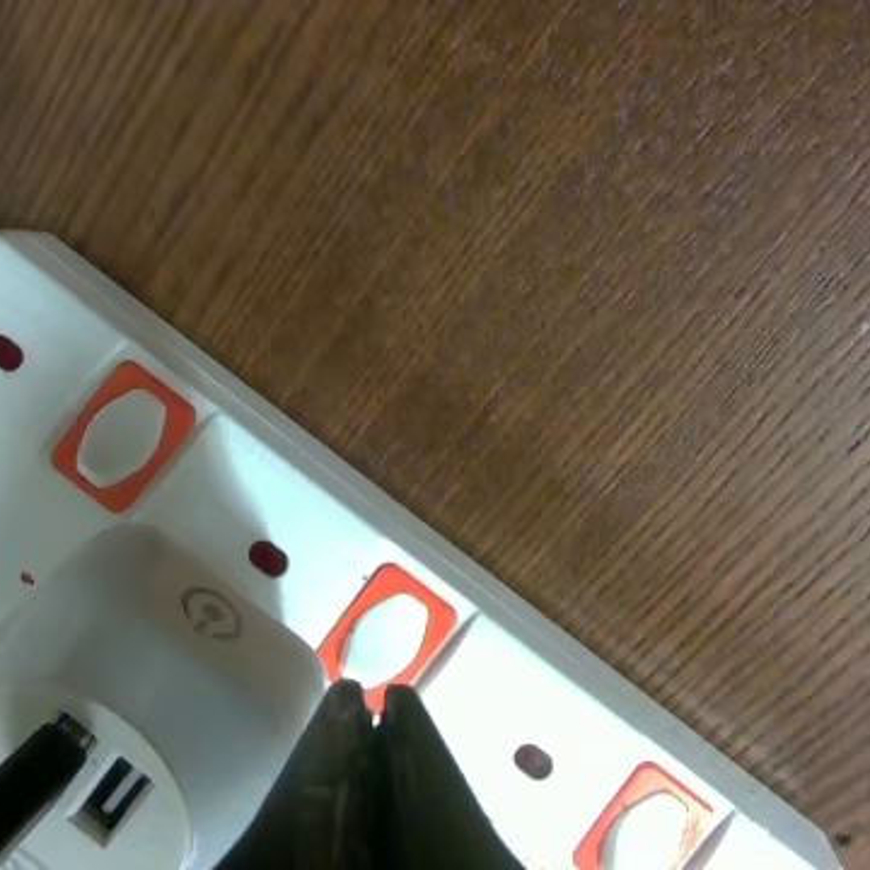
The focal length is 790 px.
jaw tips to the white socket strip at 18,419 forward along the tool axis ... 4.6 cm
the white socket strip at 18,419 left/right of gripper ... Left
